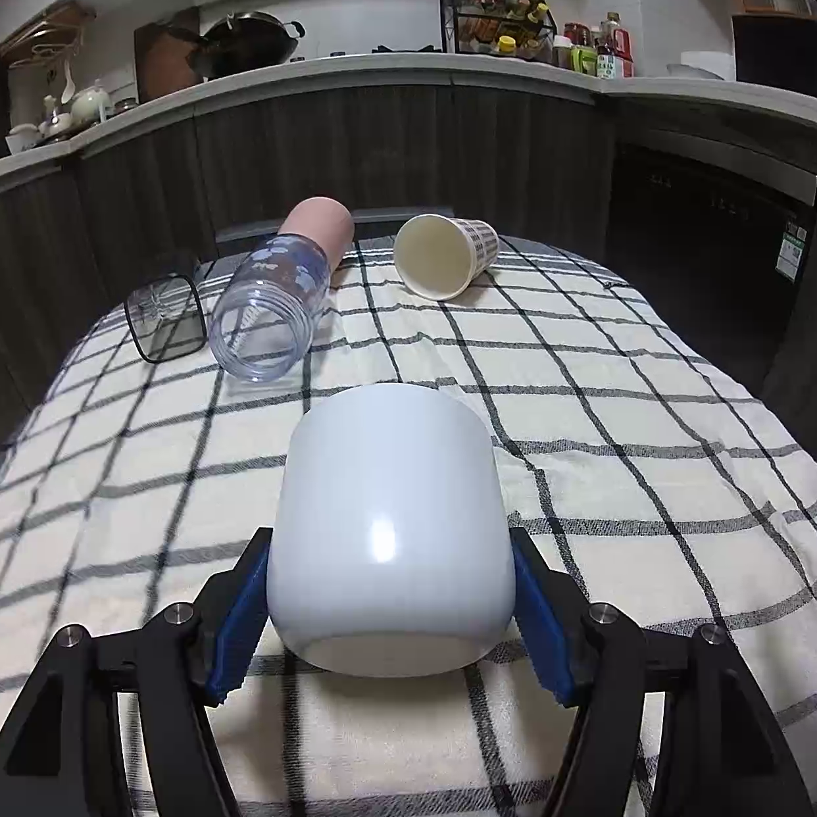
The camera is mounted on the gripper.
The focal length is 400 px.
Q: From the camera's point of view, which is nearer: the checked cloth or the white cup at pixel (392, 531)?
A: the white cup
Q: Judging by the image, how wide do you think the white cup at pixel (392, 531) is? [centimeters]
A: 5.9 cm
Q: Where along the depth axis is the paper cup at pixel (445, 255), counting from the camera? [centimeters]
A: 29.5 cm
